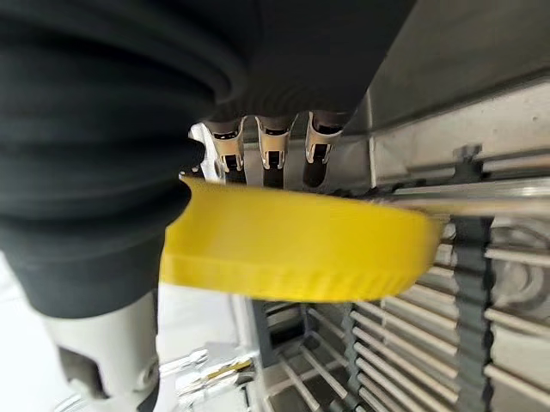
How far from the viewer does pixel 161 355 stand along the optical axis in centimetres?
46.4

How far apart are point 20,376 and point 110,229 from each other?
1.725ft

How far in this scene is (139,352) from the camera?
0.076m

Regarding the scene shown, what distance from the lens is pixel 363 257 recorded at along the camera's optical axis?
135 millimetres

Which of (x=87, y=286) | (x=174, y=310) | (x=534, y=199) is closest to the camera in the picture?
(x=87, y=286)

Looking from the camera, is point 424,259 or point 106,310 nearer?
point 106,310

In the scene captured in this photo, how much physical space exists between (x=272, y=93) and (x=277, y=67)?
0.041 feet

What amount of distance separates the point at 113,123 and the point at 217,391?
39.0cm

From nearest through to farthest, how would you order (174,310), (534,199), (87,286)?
(87,286) < (534,199) < (174,310)

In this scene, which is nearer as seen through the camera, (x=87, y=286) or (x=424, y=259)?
(x=87, y=286)

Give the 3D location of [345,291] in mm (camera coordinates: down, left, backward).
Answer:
(37, -43, -141)

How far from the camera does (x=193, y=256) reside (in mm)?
129

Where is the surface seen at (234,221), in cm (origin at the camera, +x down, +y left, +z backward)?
(0.1, 1.3, -12.7)

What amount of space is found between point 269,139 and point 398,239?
9.3 cm

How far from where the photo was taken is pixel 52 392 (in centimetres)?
41.5

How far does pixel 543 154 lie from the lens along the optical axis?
153 millimetres

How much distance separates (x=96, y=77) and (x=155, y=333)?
7.4 cm

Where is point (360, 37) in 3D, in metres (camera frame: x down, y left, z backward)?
(-0.044, -0.024, -0.066)

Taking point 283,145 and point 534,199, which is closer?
point 534,199

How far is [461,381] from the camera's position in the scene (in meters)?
0.176

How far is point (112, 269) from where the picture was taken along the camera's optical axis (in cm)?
6.2

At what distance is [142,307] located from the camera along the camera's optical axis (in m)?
0.072

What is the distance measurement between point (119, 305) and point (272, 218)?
2.95 inches
